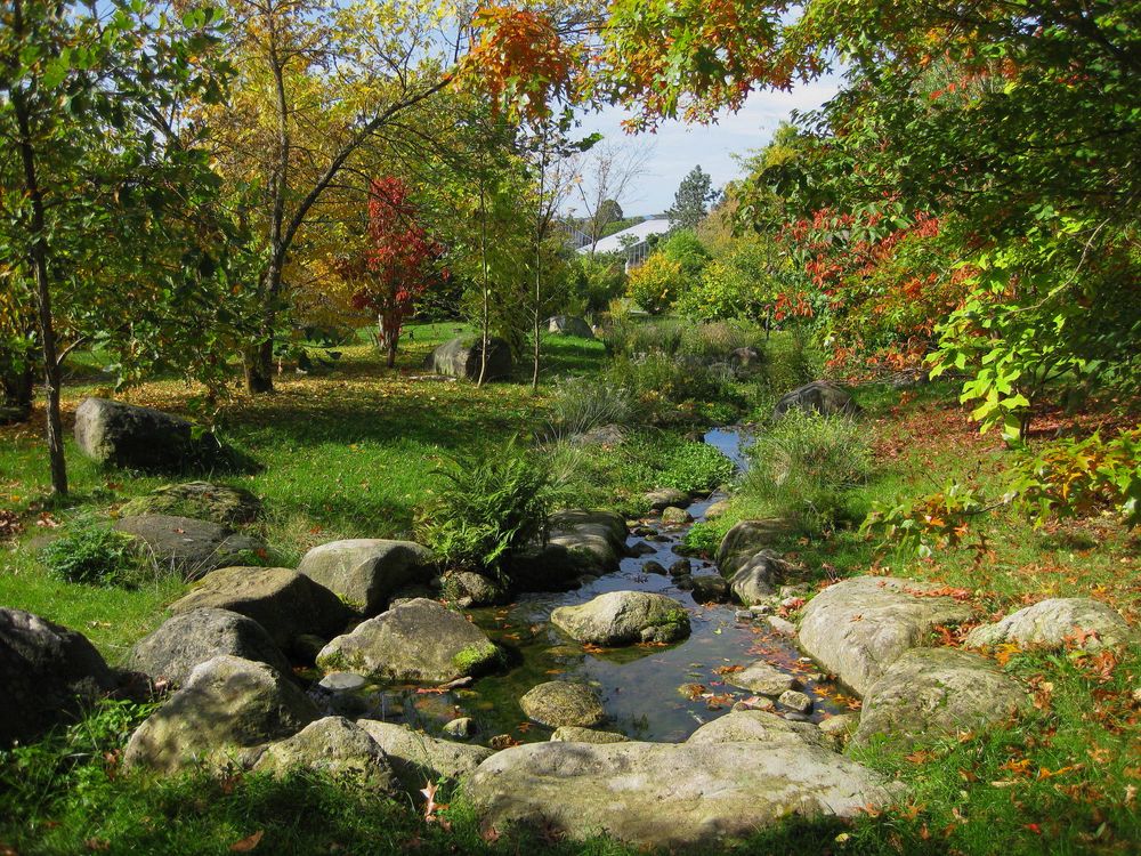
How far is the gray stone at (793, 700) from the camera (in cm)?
607.4
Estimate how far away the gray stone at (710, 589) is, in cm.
854.7
